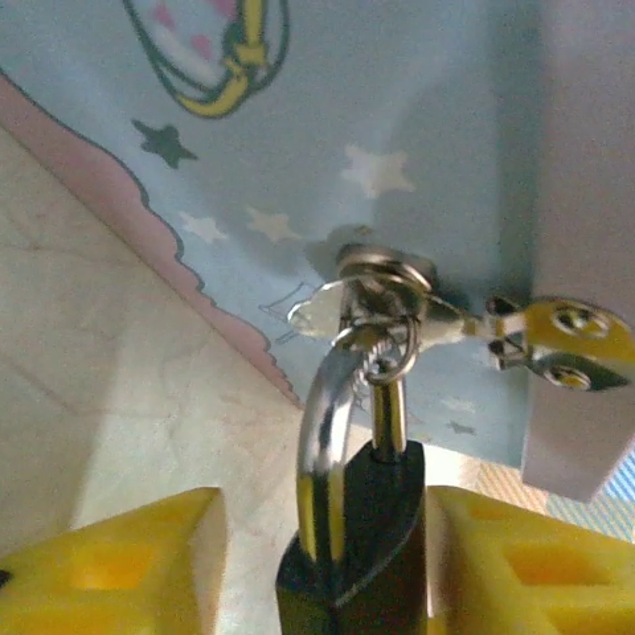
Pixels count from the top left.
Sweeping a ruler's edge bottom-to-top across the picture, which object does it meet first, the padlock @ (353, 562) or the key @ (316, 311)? The padlock
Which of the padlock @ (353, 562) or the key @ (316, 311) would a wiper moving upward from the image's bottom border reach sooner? The padlock
